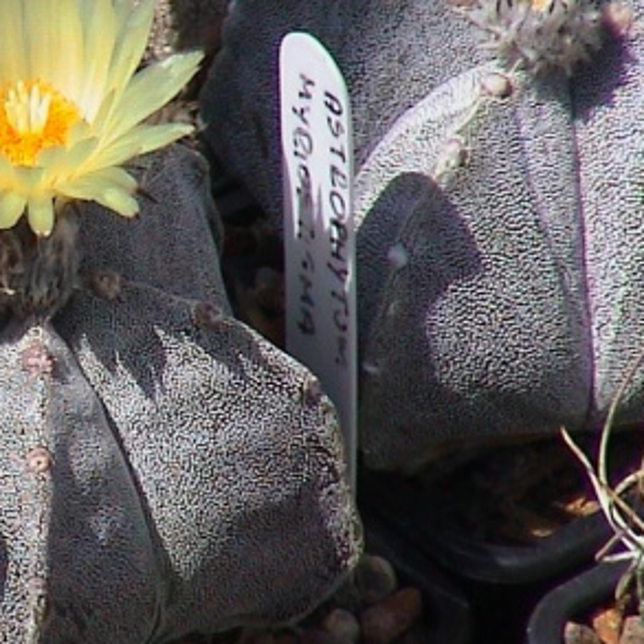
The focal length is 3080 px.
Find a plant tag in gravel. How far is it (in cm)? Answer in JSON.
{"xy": [319, 227], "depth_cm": 58.8}
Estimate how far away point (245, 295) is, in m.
0.657
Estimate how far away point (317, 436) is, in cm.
56.5
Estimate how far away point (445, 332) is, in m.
0.601
